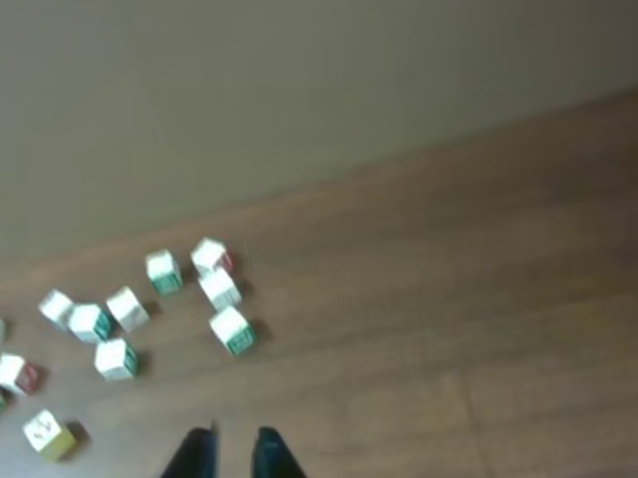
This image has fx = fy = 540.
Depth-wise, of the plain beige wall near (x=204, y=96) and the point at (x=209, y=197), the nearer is the plain beige wall near (x=204, y=96).
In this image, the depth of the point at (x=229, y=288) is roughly 0.557 m.
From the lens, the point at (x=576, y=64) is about 0.646 m away.
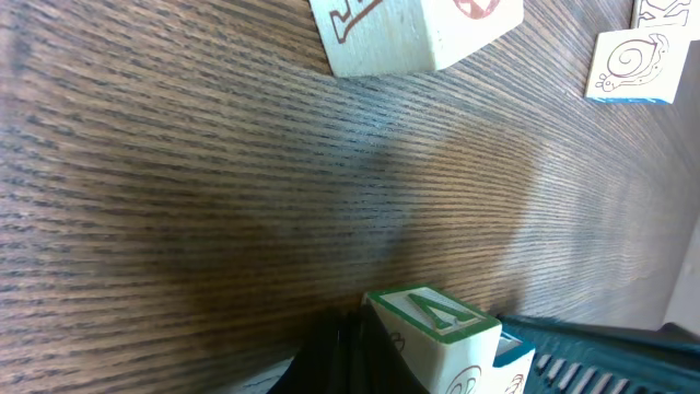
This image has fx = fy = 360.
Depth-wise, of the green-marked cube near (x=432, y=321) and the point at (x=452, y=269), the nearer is the green-marked cube near (x=432, y=321).
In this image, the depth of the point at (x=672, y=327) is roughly 0.164 m.
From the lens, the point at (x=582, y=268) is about 0.243 m away.
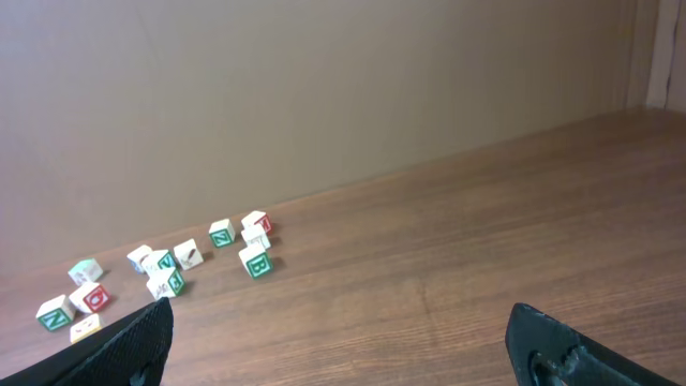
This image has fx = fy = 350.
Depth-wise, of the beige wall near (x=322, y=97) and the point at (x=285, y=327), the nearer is the point at (x=285, y=327).
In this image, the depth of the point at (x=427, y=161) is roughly 0.635 m.
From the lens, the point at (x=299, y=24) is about 0.527 m away.
